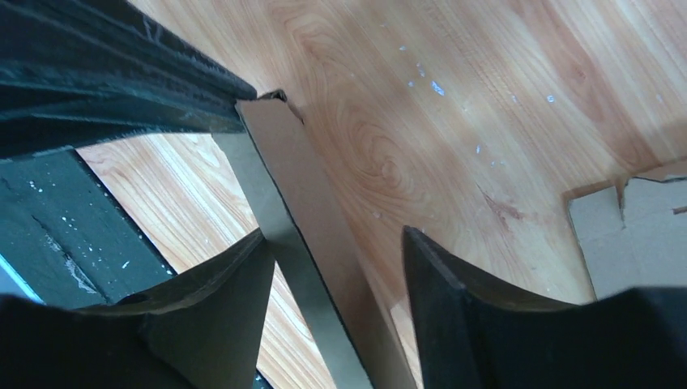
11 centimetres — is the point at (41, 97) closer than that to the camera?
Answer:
yes
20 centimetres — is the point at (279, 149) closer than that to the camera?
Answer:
yes
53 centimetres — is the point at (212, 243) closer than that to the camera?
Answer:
yes
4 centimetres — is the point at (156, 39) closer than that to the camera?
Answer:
no
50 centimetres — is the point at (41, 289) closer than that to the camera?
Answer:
yes
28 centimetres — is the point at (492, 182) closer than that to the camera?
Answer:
yes
